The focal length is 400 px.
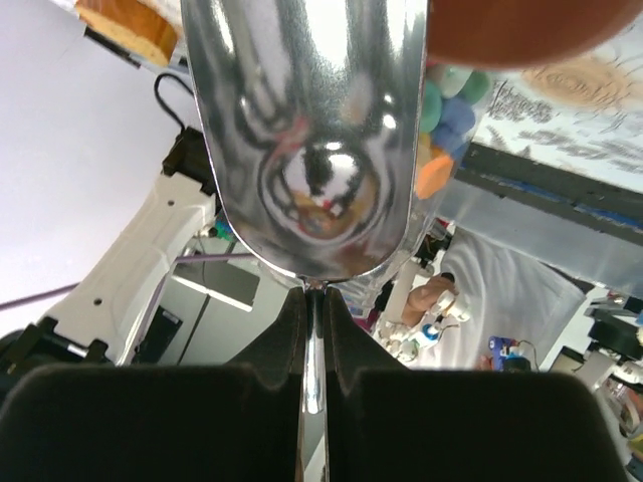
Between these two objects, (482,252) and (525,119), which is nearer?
(525,119)

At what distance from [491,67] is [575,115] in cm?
12.2

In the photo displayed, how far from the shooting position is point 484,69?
9.6 cm

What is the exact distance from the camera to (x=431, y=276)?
112.4cm

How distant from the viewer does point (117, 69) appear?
0.639 meters

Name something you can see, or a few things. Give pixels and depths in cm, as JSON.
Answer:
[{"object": "shiny metal scoop", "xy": [312, 121], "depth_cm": 10.2}]

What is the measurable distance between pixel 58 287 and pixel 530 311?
1033 mm

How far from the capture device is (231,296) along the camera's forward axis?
1.076 meters

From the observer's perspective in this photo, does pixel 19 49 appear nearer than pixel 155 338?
Yes

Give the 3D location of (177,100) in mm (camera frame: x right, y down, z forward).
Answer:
(-276, -276, 748)

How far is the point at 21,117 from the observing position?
564mm

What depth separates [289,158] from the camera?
0.355 feet

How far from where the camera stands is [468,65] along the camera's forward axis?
0.318ft

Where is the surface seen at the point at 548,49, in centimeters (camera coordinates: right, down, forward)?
(4.9, -4.2, 8.4)

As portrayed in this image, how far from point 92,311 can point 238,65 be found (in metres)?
0.329

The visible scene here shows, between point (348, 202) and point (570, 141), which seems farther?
point (570, 141)

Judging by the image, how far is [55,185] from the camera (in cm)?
63.6

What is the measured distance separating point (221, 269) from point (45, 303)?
482 millimetres
